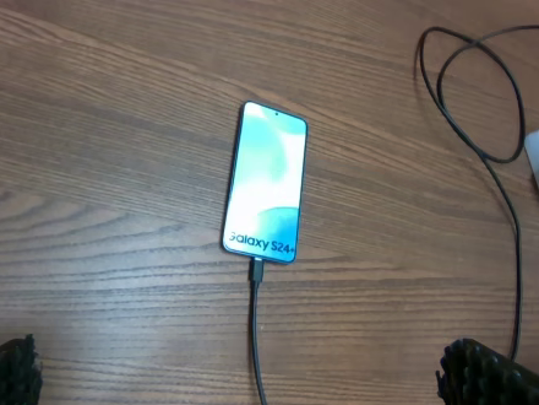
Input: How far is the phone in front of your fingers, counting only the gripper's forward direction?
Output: about 0.298 m
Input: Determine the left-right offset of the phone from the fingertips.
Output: right by 0.038 m
